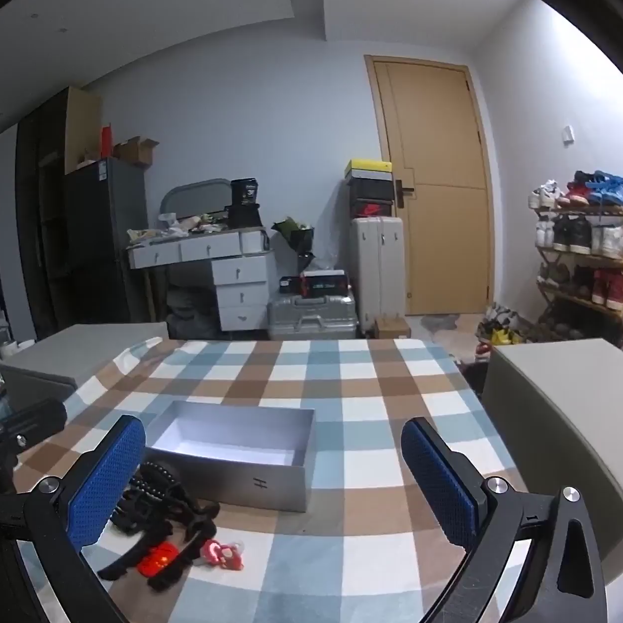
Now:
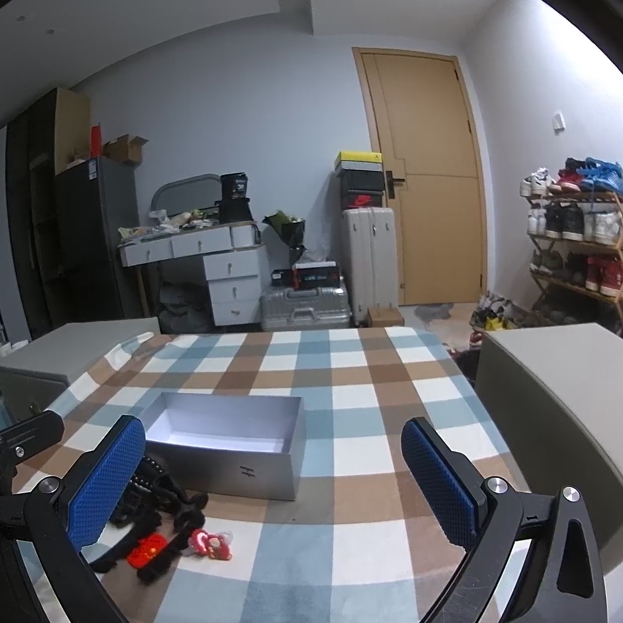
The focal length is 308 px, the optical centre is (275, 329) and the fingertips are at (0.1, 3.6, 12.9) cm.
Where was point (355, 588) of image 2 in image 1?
[363, 598]
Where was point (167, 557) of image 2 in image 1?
[178, 567]
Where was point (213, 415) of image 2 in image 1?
[223, 424]
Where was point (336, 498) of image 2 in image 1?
[346, 510]
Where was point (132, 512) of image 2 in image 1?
[142, 520]
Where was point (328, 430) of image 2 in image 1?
[338, 442]
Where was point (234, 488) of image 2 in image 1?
[245, 499]
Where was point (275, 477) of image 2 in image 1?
[288, 489]
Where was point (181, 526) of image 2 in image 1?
[193, 535]
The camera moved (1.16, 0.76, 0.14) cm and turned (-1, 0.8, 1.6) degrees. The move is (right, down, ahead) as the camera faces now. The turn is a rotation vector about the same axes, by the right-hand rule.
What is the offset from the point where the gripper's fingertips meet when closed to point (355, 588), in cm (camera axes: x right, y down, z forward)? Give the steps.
In image 1: (363, 598)
Lens distortion: too large to triangulate
Depth by eye ≈ 16.3 cm
Right of the camera ≈ 6.0 cm
Down from the camera ≈ 19.4 cm
From the fingertips = (right, down, depth) − fingertips = (6.0, 19.4, 16.3) − (0.1, 3.6, 12.9) = (5.9, 15.8, 3.4) cm
Between the fingers? no
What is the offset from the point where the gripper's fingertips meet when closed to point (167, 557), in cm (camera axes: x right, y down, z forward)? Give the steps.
In image 1: (178, 567)
Lens distortion: too large to triangulate
Depth by eye ≈ 19.1 cm
Right of the camera ≈ -9.0 cm
Down from the camera ≈ 18.9 cm
From the fingertips = (right, down, depth) − fingertips = (-9.0, 18.9, 19.1) − (0.1, 3.6, 12.9) = (-9.1, 15.3, 6.2) cm
Between the fingers? no
